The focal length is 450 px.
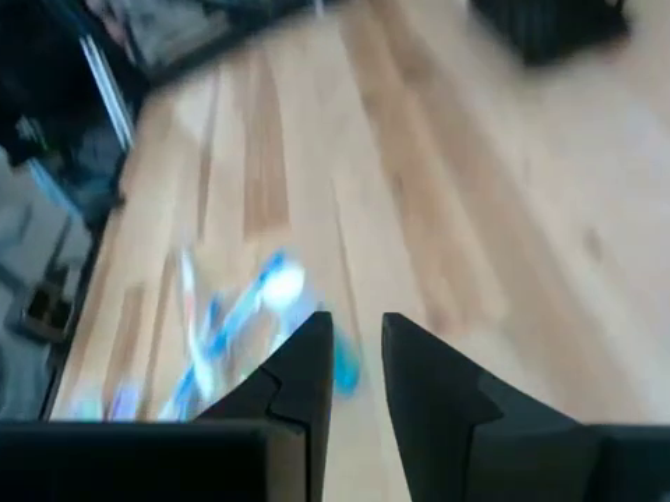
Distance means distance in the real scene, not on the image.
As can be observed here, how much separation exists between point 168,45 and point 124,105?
0.13 metres

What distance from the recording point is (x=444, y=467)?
0.225 feet

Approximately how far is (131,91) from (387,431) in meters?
0.66

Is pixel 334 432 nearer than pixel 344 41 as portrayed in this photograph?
Yes

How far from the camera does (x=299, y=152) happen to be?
0.43 meters

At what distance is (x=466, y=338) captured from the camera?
0.846 ft

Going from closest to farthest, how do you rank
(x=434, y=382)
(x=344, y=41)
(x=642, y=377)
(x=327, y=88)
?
(x=434, y=382)
(x=642, y=377)
(x=327, y=88)
(x=344, y=41)

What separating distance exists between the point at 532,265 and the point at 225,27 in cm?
58.9

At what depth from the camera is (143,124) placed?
619mm

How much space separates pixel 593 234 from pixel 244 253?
0.25 meters

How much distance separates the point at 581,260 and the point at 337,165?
20.9 cm

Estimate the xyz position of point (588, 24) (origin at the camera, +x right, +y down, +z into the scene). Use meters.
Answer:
(0.192, -0.172, 0.351)

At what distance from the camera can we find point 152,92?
674mm

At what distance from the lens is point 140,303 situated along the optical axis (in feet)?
1.29

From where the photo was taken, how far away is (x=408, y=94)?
414 mm

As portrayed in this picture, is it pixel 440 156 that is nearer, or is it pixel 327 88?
pixel 440 156

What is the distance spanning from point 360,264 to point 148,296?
200 mm

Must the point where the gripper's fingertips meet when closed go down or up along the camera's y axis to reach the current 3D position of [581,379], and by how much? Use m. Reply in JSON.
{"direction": "down", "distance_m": 0.044}

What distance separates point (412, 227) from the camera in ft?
1.05

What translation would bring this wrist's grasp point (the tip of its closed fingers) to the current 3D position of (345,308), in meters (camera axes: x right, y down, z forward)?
(0.002, 0.020, 0.194)

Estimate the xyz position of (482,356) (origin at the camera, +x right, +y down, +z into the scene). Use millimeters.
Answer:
(79, 57, 249)

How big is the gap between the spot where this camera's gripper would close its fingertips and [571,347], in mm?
171

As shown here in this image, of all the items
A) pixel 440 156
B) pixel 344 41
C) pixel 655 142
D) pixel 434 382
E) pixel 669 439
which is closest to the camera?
pixel 669 439

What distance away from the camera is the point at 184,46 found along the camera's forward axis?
2.258 ft

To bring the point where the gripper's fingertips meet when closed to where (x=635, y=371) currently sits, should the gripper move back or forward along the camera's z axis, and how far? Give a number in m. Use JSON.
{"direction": "forward", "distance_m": 0.107}

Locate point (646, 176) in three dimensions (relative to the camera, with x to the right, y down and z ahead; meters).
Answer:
(0.182, -0.044, 0.273)
